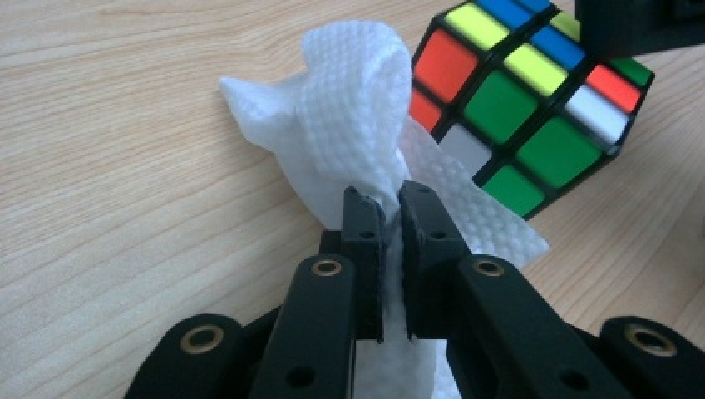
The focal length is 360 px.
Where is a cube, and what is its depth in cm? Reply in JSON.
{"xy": [524, 105], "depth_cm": 9.9}
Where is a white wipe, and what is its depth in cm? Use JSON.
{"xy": [326, 118], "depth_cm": 7.1}
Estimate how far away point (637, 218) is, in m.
0.158
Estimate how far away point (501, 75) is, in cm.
9.9
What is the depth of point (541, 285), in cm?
13.4
